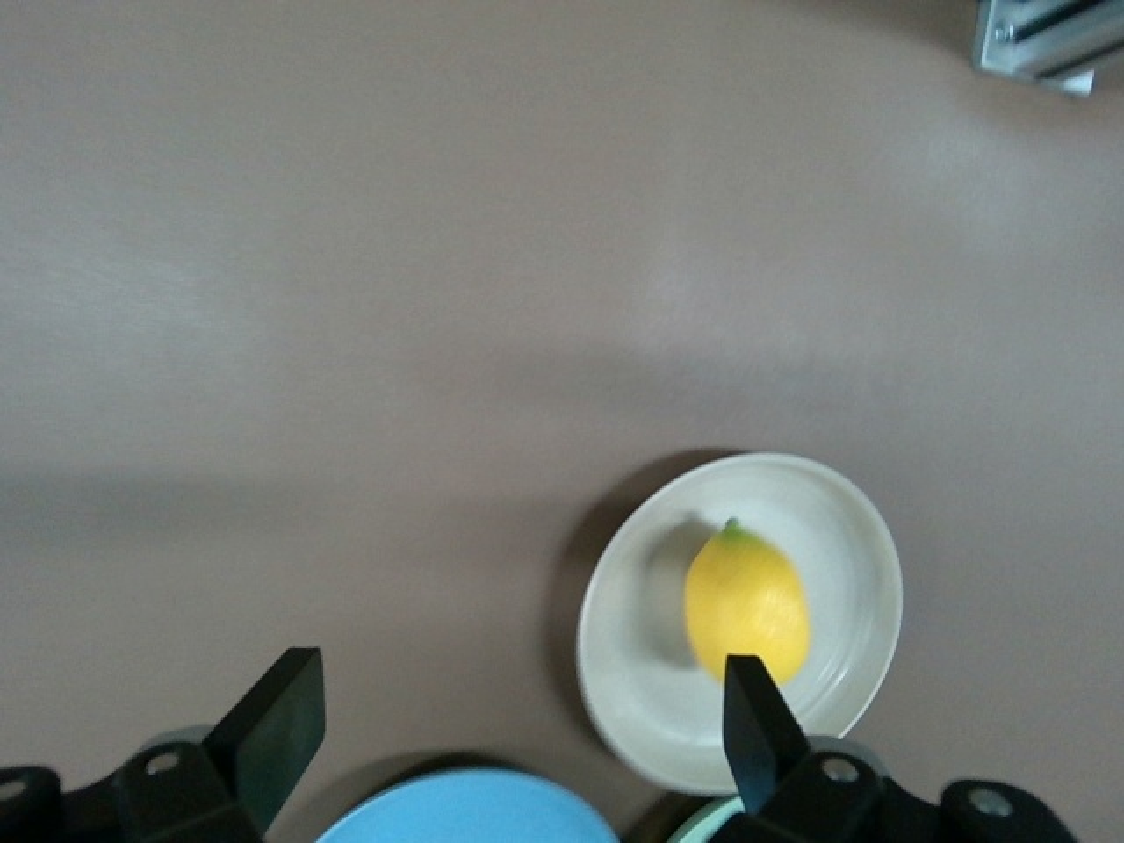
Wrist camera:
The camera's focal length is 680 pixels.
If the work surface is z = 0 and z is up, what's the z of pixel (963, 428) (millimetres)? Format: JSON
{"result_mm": 0}
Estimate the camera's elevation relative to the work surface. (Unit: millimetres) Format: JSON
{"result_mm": 355}
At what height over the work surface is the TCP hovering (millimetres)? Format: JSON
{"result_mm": 201}
